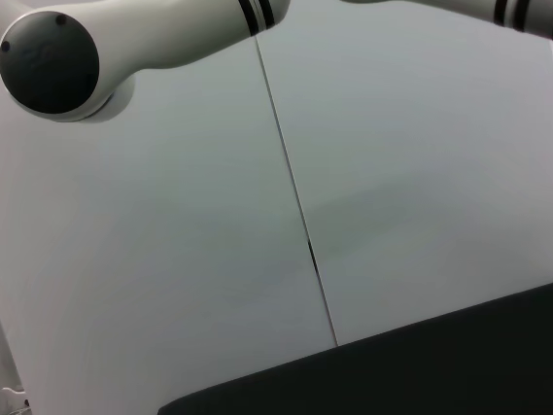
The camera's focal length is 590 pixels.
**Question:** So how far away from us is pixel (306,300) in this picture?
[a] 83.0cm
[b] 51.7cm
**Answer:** a

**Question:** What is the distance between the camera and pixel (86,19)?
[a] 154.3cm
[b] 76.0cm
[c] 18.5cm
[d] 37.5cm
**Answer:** d

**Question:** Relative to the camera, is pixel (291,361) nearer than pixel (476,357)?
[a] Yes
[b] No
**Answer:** b

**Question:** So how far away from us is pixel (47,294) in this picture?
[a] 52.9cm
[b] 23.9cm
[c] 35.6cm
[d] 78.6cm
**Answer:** d

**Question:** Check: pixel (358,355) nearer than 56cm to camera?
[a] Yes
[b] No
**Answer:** b

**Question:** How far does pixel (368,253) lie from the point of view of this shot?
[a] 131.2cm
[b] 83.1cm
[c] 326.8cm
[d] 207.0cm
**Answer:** b

